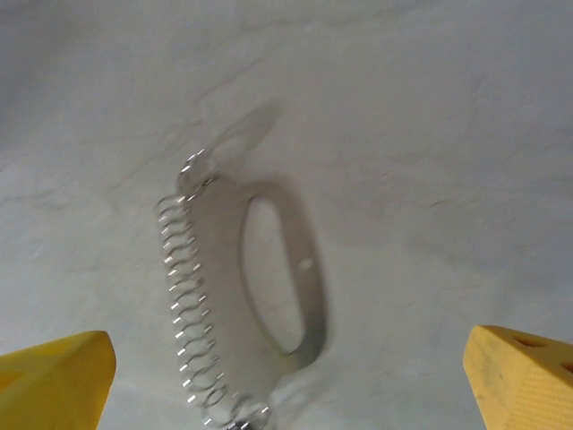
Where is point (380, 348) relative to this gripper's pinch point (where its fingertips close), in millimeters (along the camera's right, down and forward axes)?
(57, 44, 118)

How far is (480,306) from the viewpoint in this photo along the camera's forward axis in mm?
205

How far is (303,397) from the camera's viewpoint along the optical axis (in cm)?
21.4

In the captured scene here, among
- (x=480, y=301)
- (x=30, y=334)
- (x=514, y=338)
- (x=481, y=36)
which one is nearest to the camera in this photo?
(x=514, y=338)

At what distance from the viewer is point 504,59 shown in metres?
0.227

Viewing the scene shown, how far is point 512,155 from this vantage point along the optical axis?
0.216 metres

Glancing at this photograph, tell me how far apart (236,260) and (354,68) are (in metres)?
0.156

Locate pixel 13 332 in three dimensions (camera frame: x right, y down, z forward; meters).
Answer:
(-0.199, 0.086, 0.259)

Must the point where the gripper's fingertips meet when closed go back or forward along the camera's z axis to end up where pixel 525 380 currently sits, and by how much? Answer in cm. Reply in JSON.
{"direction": "back", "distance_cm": 2.1}

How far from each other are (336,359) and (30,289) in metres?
0.230

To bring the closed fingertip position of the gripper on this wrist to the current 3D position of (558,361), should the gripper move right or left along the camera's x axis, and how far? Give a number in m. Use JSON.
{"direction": "right", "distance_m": 0.055}

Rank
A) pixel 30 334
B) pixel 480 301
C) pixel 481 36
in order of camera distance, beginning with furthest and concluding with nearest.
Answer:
pixel 30 334 > pixel 481 36 > pixel 480 301

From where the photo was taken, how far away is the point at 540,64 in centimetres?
22.2

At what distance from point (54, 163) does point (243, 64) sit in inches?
6.66

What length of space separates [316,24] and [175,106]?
120mm

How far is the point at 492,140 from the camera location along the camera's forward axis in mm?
220

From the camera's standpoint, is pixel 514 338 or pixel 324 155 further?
pixel 324 155

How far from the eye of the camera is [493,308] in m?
0.204

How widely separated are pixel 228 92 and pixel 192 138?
0.043 meters

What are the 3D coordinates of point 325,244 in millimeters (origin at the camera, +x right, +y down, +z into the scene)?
(28, 18, 228)

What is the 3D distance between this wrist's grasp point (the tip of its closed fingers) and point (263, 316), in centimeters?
13.8

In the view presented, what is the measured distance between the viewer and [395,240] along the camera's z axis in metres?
0.220

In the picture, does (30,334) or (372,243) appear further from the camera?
(30,334)

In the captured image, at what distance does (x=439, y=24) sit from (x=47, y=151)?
31.0 cm

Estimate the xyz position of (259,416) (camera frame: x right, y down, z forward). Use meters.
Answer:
(-0.014, 0.124, 0.217)

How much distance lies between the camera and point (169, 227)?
250 mm
